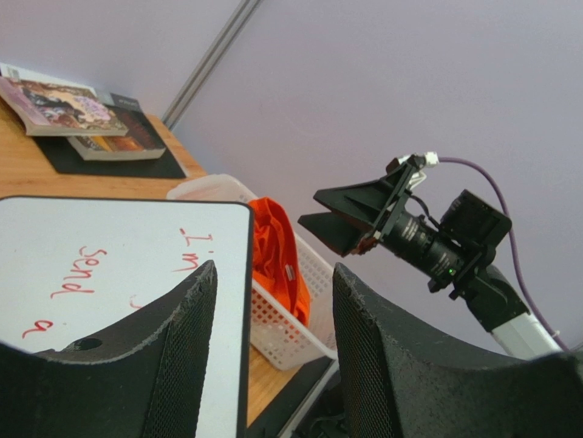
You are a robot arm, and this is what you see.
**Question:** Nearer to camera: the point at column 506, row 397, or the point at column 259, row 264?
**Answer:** The point at column 506, row 397.

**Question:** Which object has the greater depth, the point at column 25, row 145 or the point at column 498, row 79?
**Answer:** The point at column 498, row 79.

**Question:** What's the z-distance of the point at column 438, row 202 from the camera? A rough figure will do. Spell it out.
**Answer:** Eighty-four centimetres.

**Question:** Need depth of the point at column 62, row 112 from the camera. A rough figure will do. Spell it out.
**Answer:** Sixty-six centimetres.

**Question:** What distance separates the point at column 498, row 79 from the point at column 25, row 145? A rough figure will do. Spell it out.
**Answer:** Eighty-five centimetres.

